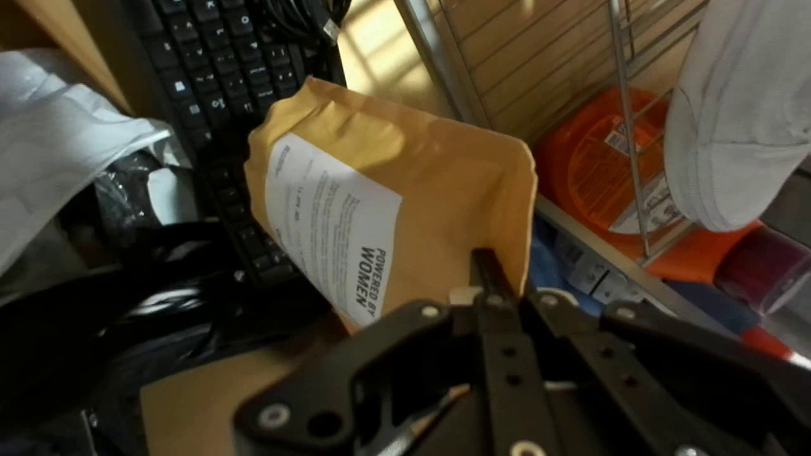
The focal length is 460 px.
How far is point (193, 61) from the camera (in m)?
0.339
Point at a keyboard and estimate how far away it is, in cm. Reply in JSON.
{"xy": [220, 67], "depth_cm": 34.9}
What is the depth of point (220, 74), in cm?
35.1
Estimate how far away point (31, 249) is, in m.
0.433
